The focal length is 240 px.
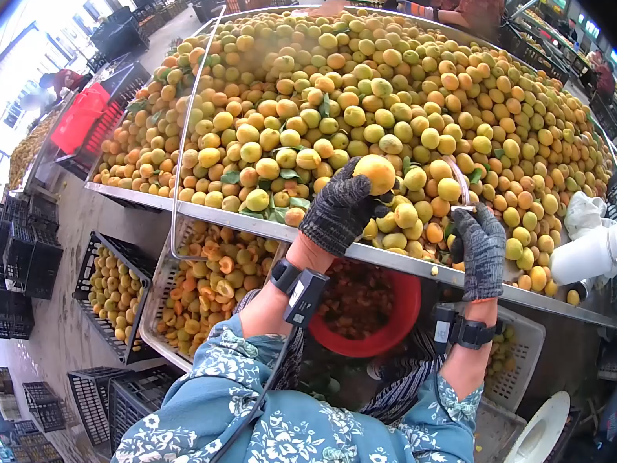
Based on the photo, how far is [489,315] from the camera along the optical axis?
225 mm

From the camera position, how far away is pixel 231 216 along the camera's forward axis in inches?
17.01

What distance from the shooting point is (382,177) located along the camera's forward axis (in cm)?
25.9

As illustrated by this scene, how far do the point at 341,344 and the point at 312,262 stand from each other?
14.27 inches

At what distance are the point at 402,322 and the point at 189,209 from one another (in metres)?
0.554

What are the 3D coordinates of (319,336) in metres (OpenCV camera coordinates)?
(0.028, 0.257, 0.556)

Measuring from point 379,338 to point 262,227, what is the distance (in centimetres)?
42.6

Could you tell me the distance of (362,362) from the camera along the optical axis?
0.714m

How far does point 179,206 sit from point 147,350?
25.02 inches

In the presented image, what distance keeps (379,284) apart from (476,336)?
439 mm

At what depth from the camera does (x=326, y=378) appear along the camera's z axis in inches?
27.44

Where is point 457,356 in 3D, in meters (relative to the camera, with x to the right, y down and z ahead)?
(0.205, 0.165, 0.249)

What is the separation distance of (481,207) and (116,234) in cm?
143.4

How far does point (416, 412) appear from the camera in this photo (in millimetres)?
260

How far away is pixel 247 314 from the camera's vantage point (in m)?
0.309

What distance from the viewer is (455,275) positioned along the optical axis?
0.343 meters

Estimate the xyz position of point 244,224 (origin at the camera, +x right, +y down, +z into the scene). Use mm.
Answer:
(-114, -13, 425)

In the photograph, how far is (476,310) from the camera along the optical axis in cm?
23.6
